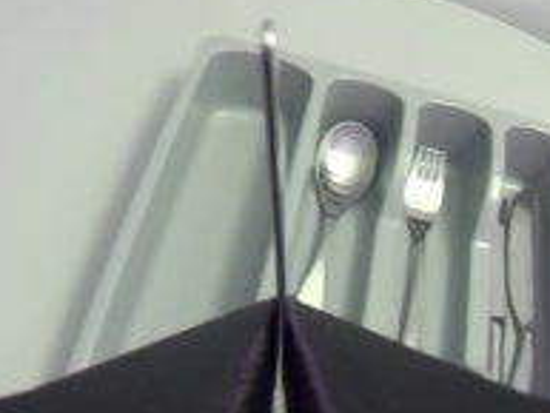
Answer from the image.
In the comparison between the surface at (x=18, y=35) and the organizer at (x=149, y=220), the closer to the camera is the organizer at (x=149, y=220).
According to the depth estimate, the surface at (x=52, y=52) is fifty centimetres from the camera.
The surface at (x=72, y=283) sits thirty-nine centimetres from the camera.
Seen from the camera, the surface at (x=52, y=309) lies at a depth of thirty-seven centimetres.
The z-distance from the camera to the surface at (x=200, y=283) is forty centimetres.
